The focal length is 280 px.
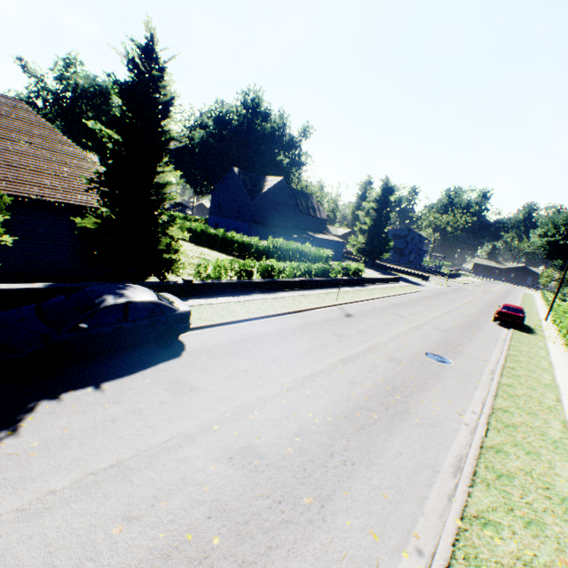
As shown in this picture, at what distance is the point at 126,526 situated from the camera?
3.93m

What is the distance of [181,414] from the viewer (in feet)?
20.4

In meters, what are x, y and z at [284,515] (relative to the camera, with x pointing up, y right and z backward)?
(-3.68, 0.01, -4.52)

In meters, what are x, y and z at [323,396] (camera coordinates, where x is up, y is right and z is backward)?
(-3.16, 1.11, -8.00)

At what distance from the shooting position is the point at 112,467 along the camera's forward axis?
15.5 ft

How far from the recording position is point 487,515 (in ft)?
16.9

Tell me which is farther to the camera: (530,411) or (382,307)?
(382,307)

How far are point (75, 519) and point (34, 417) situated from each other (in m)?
2.51

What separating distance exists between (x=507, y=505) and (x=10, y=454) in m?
8.86

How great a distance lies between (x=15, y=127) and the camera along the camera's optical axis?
13.2 metres

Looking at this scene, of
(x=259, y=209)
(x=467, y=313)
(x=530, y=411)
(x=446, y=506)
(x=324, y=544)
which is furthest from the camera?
(x=259, y=209)

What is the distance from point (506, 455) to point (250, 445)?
245 inches

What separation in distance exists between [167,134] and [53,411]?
443 inches

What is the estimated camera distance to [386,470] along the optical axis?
5828 mm

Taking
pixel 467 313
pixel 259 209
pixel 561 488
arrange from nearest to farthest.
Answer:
pixel 561 488, pixel 467 313, pixel 259 209

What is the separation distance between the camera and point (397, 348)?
13.0 meters

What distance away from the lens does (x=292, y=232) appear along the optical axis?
44.8 meters

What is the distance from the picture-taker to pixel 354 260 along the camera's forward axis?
2215 inches

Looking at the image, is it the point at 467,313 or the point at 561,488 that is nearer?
the point at 561,488

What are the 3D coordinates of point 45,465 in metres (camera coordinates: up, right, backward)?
(-2.90, -3.81, -4.54)

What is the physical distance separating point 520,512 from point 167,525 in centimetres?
629

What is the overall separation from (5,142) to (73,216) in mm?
3988

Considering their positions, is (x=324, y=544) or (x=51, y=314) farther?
(x=51, y=314)
